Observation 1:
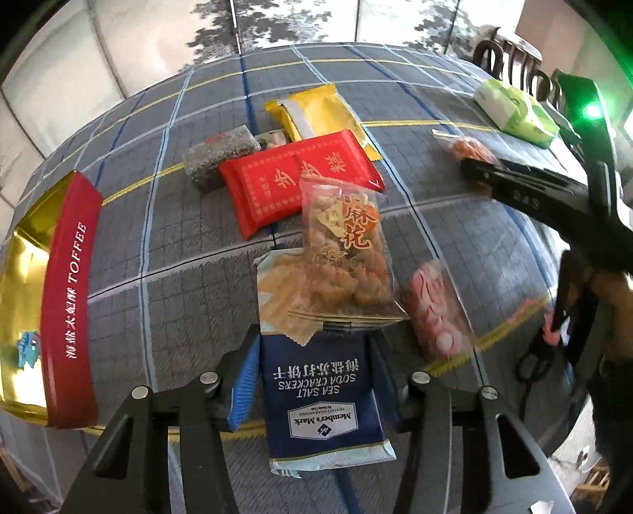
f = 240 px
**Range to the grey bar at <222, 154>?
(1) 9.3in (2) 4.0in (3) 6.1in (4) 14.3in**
3

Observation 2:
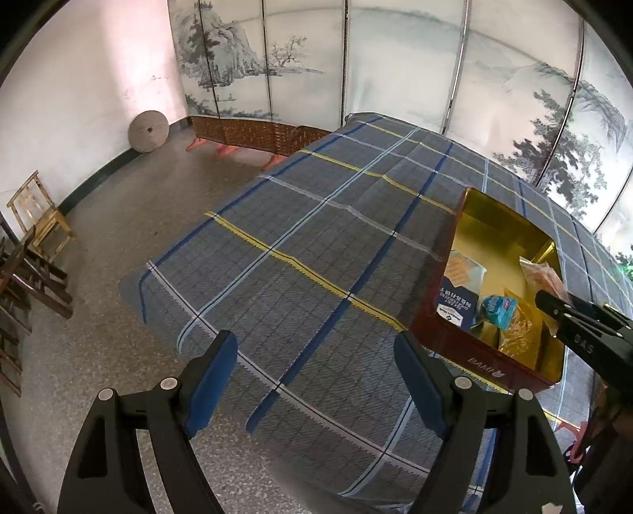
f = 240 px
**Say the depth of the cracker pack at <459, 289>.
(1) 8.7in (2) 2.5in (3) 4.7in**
1

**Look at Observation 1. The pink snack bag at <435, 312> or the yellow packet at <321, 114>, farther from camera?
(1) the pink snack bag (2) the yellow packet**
2

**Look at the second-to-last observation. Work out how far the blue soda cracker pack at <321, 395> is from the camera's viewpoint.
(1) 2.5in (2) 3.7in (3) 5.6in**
2

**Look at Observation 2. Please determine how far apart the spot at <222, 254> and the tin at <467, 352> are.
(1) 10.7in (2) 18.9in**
1

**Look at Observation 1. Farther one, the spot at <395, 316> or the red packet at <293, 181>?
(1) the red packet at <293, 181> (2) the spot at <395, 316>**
1

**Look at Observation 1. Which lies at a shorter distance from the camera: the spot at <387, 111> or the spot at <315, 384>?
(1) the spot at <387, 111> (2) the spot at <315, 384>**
2

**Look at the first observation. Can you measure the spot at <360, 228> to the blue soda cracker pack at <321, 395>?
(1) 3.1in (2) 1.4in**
1

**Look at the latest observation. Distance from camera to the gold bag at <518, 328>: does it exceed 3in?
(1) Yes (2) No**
1

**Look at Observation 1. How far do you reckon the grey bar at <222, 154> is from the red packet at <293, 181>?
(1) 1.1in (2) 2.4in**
2

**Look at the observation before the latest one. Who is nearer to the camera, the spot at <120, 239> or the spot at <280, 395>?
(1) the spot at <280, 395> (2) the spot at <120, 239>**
1

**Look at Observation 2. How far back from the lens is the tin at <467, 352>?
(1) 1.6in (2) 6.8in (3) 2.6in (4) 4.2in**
2

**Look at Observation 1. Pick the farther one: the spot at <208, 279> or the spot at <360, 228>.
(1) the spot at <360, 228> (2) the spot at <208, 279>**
2

